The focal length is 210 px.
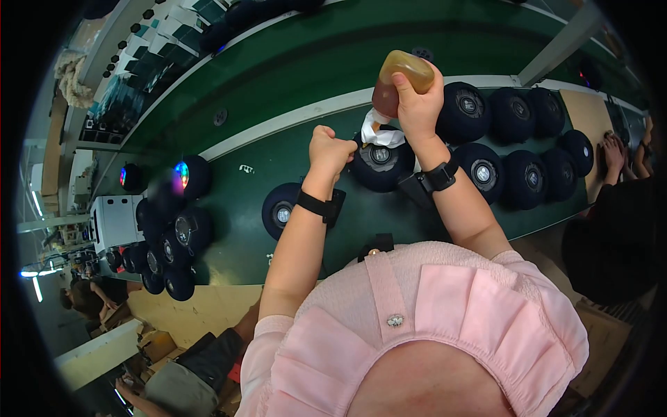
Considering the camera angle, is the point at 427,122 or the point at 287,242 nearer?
the point at 427,122

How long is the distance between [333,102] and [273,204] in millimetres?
279

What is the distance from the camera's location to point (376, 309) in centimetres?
19.3

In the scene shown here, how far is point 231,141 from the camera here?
54.0cm

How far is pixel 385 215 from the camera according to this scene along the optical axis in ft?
1.58

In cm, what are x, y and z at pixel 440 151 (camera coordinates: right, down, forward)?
(14.3, -8.6, 28.2)

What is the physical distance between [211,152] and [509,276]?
74.1cm

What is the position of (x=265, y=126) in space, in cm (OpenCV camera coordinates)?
(-20.8, -22.4, 51.3)

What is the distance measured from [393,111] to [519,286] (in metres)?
0.27

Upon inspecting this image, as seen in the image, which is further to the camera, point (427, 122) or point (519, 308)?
point (427, 122)

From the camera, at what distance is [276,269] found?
0.30 metres

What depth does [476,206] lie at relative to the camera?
0.942ft

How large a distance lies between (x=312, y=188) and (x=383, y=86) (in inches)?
7.13

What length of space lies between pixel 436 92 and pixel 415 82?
38 mm

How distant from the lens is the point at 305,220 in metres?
0.31

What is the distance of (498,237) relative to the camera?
0.846 ft

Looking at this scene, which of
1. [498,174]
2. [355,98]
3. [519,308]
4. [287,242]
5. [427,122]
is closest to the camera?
[519,308]

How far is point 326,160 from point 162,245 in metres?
0.66

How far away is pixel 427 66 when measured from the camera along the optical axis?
8.65 inches

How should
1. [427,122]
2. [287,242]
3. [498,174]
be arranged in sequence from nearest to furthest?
1. [427,122]
2. [287,242]
3. [498,174]

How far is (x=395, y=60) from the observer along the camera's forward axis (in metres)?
0.22

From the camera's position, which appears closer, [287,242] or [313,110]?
[287,242]

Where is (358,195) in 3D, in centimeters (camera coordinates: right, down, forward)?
(3.5, -3.5, 50.2)
